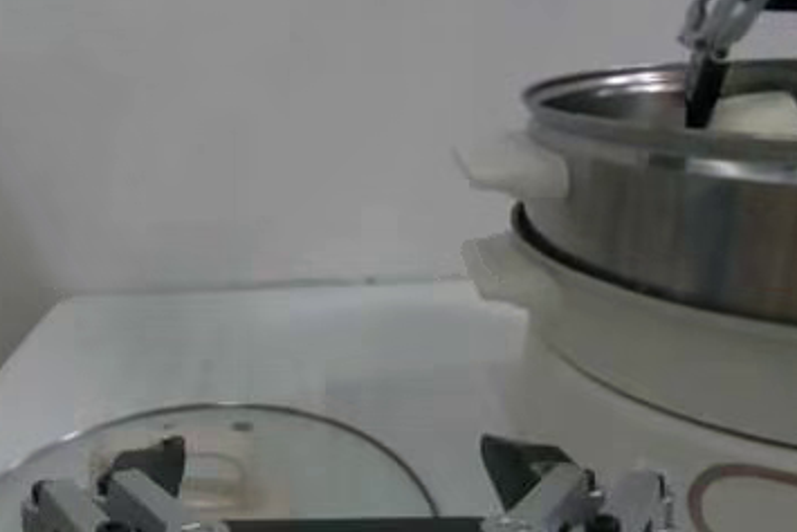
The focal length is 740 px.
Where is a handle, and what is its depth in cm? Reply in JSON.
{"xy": [506, 164], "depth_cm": 36.7}
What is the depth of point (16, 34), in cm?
67.0
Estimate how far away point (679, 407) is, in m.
0.33
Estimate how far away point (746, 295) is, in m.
0.29
